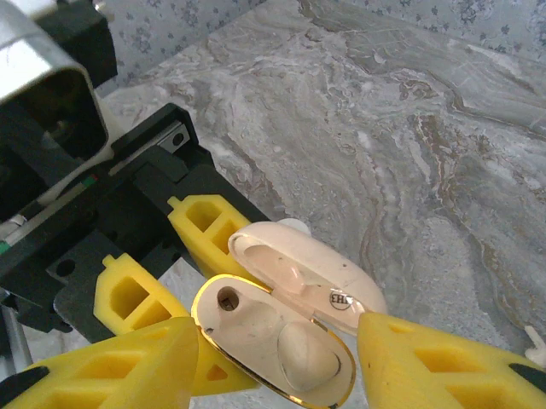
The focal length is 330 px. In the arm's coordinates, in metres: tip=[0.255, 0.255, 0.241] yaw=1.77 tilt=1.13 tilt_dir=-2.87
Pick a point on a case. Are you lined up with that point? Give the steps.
Case: at (270, 331)
Spot straight below the gripper: (278, 331)
Gap right in the image ≈ -0.002 m
Gap up in the image ≈ 0.000 m
Image right, in the arm's axes = (cos(yaw), sin(yaw)) = (cos(1.77), sin(1.77)) = (-0.198, 0.980)
Image up, in the arm's axes = (-sin(yaw), cos(yaw)) = (-0.980, -0.198)
Move = gap right × image right + gap up × image up = -0.002 × (-0.198, 0.980) + 0.000 × (-0.980, -0.198) = (0.000, -0.002) m
Goal = tip + move = (0.255, 0.255) + (0.000, -0.002) = (0.255, 0.253) m
Distance to move = √(0.000² + (-0.002)²) = 0.002 m
Lined up (within 0.02 m)? 0.002 < 0.02, so yes
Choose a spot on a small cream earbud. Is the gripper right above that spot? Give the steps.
Small cream earbud: at (310, 364)
Spot straight below the gripper: (278, 331)
Gap right in the image ≈ 0.009 m
Gap up in the image ≈ -0.008 m
Image right, in the arm's axes = (cos(yaw), sin(yaw)) = (cos(1.77), sin(1.77)) = (-0.198, 0.980)
Image up, in the arm's axes = (-sin(yaw), cos(yaw)) = (-0.980, -0.198)
Move = gap right × image right + gap up × image up = 0.009 × (-0.198, 0.980) + (-0.008) × (-0.980, -0.198) = (0.006, 0.010) m
Goal = tip + move = (0.255, 0.255) + (0.006, 0.010) = (0.261, 0.265) m
Distance to move = √(0.006² + 0.010²) = 0.012 m
Lined up (within 0.02 m)? 0.012 < 0.02, so yes
